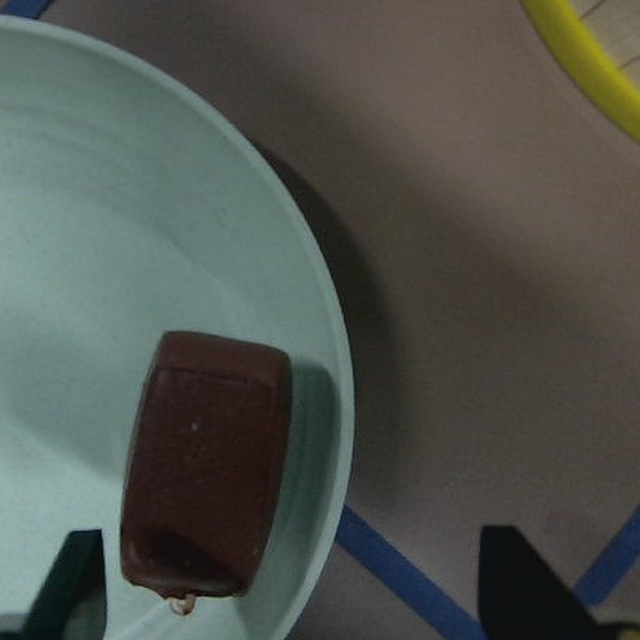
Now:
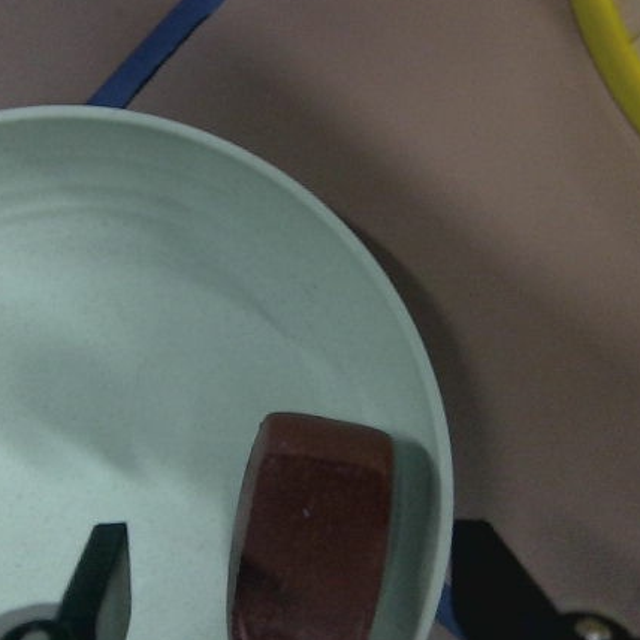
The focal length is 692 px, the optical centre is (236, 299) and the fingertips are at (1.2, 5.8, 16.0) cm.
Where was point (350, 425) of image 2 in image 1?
[247, 342]
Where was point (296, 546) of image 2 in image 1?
[185, 460]
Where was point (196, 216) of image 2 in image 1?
[103, 136]
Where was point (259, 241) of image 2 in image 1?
[167, 162]
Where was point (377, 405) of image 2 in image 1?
[284, 332]
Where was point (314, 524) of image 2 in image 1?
[203, 437]
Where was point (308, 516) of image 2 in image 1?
[197, 430]
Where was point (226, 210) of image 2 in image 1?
[133, 129]
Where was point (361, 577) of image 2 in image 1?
[251, 491]
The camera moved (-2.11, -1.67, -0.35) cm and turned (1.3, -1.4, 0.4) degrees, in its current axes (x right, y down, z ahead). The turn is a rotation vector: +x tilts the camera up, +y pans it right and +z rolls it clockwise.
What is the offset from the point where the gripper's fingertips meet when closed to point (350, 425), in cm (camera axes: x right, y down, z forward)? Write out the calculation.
Same point in image 1: (247, 342)
Lens distortion: small
Corrected for the turn = (247, 342) rotated by (-1.3, 1.4, -0.4) degrees = (264, 358)
Disparity in x = 264 - 350 = -86 px
Pixels from centre = 264 - 236 = 28 px
Depth = (focal length * move right - pixels from centre * move ahead) / disparity = (692 * (-2.11) - 28 * (-0.35)) / (-86) = (-1460.12 - (-9.8)) / (-86) = -1450.32 / (-86) = 16.9 cm
Right of the camera = (x - centre x) * depth / focal length = (350 - 236) * 16.9 / 692 = 2.8 cm
Down from the camera = (y - centre y) * depth / focal length = (425 - 299) * 16.9 / 692 = 3.1 cm
From the fingertips = (right, down, depth) - fingertips = (2.8, 3.1, 16.9) - (1.2, 5.8, 16.0) = (1.6, -2.7, 0.9) cm
Would the fingertips close on that exact spot? no
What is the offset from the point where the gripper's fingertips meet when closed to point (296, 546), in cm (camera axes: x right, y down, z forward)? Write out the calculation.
Same point in image 1: (185, 460)
Lens distortion: small
Corrected for the turn = (185, 460) rotated by (-1.3, 1.4, -0.4) degrees = (203, 477)
Disparity in x = 203 - 296 = -93 px
Pixels from centre = 203 - 236 = -33 px
Depth = (focal length * move right - pixels from centre * move ahead) / disparity = (692 * (-2.11) - (-33) * (-0.35)) / (-93) = (-1460.12 - 11.55) / (-93) = -1471.67 / (-93) = 15.8 cm
Right of the camera = (x - centre x) * depth / focal length = (296 - 236) * 15.8 / 692 = 1.4 cm
Down from the camera = (y - centre y) * depth / focal length = (546 - 299) * 15.8 / 692 = 5.6 cm
From the fingertips = (right, down, depth) - fingertips = (1.4, 5.6, 15.8) - (1.2, 5.8, 16.0) = (0.2, -0.2, -0.2) cm
Would the fingertips close on that exact spot? yes
